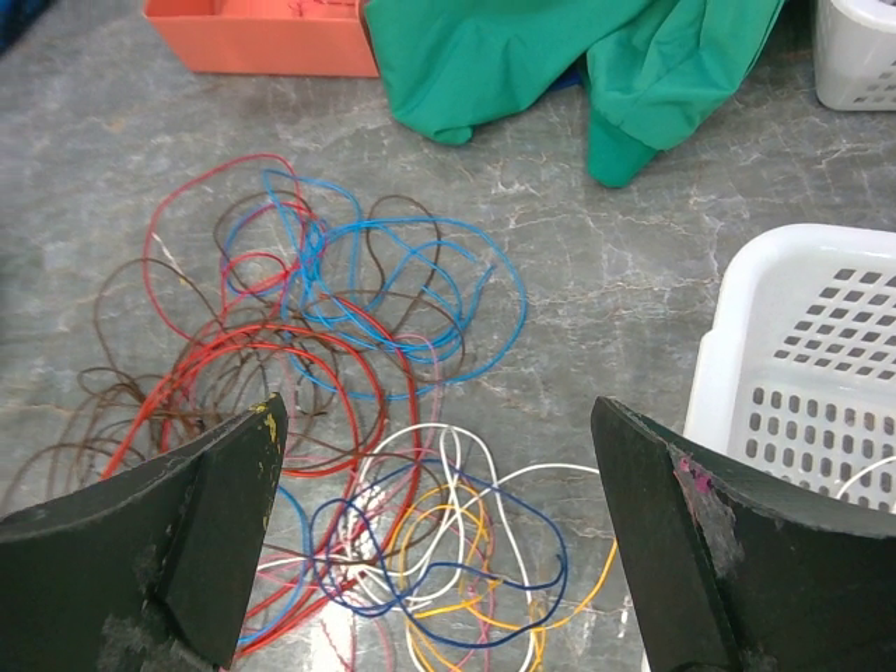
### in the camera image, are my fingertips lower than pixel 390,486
no

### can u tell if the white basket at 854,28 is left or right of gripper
right

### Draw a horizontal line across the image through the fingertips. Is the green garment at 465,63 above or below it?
above

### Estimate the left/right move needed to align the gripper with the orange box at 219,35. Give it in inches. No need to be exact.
7 inches left

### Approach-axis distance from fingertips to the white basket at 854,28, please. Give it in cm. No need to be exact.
approx. 24 centimetres

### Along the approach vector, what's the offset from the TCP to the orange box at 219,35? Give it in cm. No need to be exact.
approx. 40 centimetres

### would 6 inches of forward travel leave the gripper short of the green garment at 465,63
yes

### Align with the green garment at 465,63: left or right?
right

